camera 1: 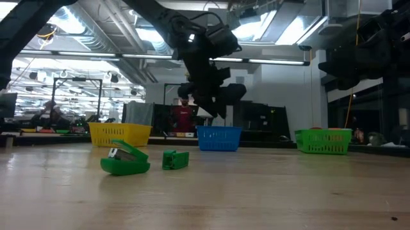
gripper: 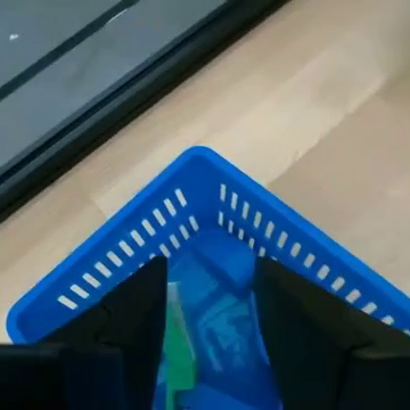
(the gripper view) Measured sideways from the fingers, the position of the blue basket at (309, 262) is 4.7 centimetres right.
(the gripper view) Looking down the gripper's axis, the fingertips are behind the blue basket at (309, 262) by 4.3 centimetres.
